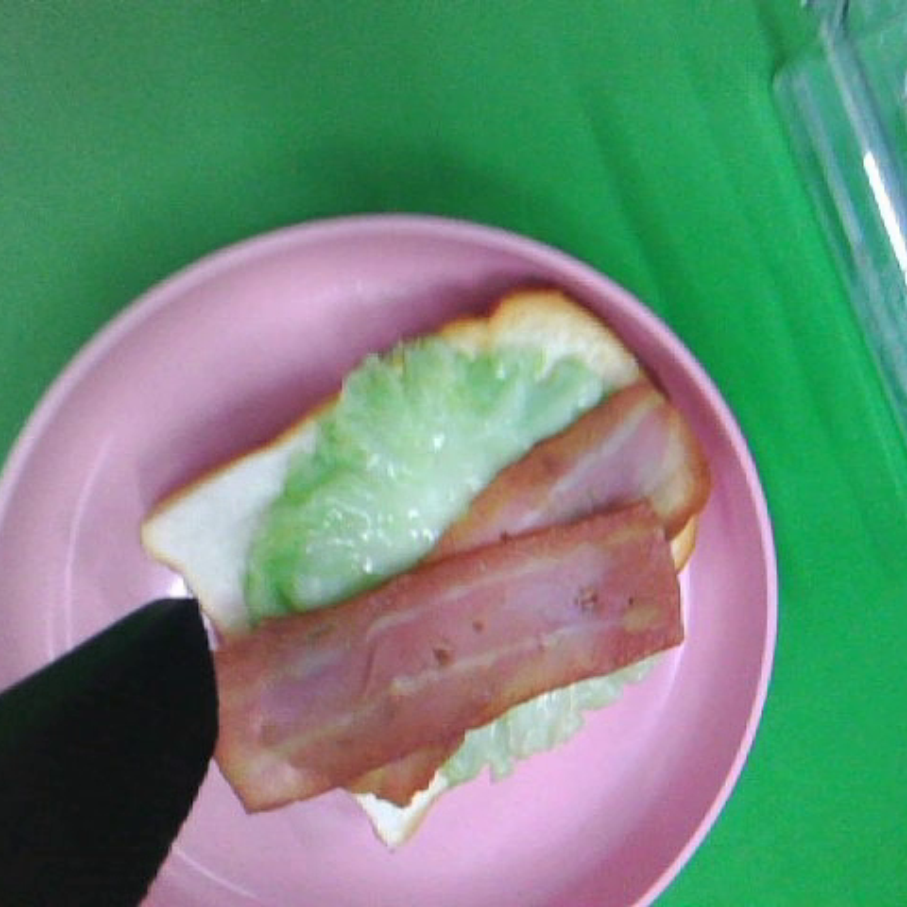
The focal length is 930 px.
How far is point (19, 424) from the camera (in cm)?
24.8
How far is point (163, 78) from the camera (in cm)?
25.4
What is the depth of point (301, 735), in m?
0.239
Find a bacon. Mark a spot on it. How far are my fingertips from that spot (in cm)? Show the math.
Where the fingertips would meet: pixel (589, 657), depth ≈ 12.1 cm
Bacon: pixel (339, 690), depth ≈ 24.3 cm
Forward = object depth − fingertip depth = 24.3 − 12.1 = 12.2 cm
Right of the fingertips ≈ -6.5 cm
Down from the fingertips ≈ 4.0 cm
Total distance = √(forward² + right² + down²) = √(12.2² + (-6.5)² + 4.0²) = 14.4 cm
